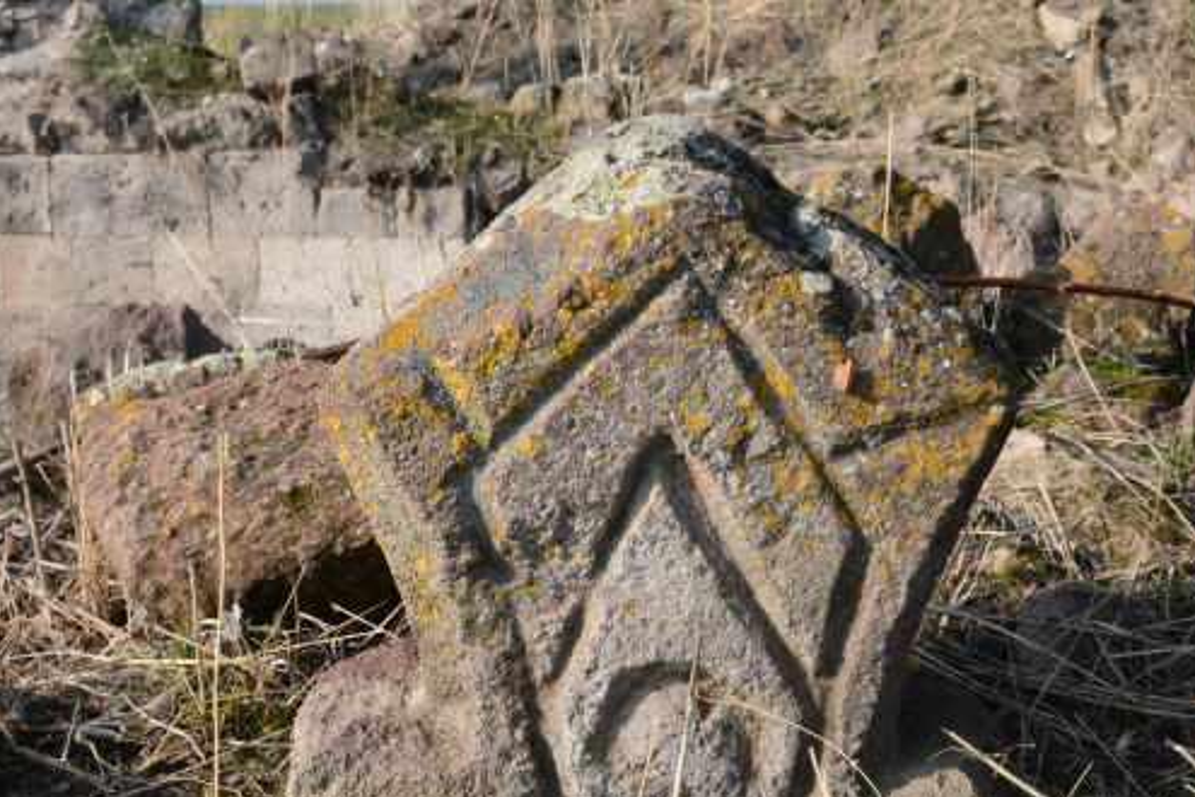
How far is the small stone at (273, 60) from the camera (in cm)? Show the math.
Edges: (237, 64), (317, 64)
True span ≈ 35.0 cm
Apparent span = 317 − 237 = 80 px
Focal length ≈ 1640 px
Depth = focal length × true span / apparent span = 1640 × 35.0 / 80 = 717.5 cm
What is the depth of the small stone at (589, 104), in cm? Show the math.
Edges: (554, 109), (624, 109)
True span ≈ 31.0 cm
Apparent span = 624 − 554 = 70 px
Depth = focal length × true span / apparent span = 1640 × 31.0 / 70 = 726.3 cm
